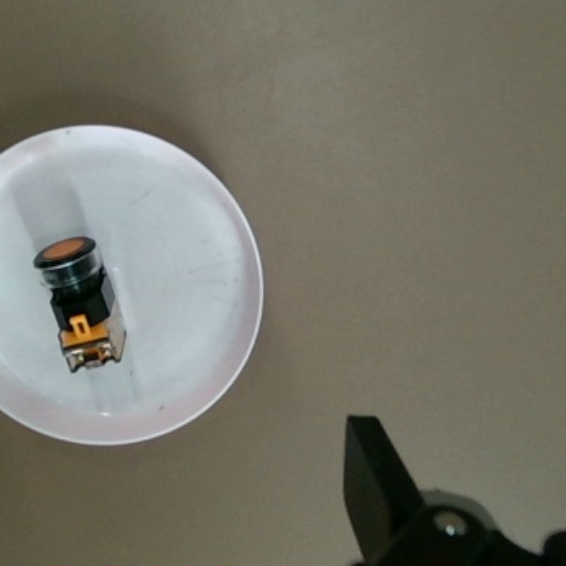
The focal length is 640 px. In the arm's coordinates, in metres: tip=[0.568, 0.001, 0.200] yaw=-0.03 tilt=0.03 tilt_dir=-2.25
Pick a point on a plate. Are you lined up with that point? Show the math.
Plate: pixel (171, 232)
Where the gripper would land: (191, 251)
Error right in the image: about -0.010 m
Error up in the image: about 0.011 m
Image right, in the arm's axes = (cos(yaw), sin(yaw)) = (cos(-0.03), sin(-0.03)) = (1.000, -0.030)
Image up, in the arm's axes = (-sin(yaw), cos(yaw)) = (0.030, 1.000)
Move = error right * image right + error up * image up = -0.010 * (1.000, -0.030) + 0.011 * (0.030, 1.000) = (-0.010, 0.011) m
Target = tip + move = (0.568, 0.001) + (-0.010, 0.011) = (0.558, 0.012) m
Length of the move = sqrt((-0.010)^2 + 0.011^2) = 0.015 m
Lined up (within 0.02 m)? 0.015 < 0.02, so yes
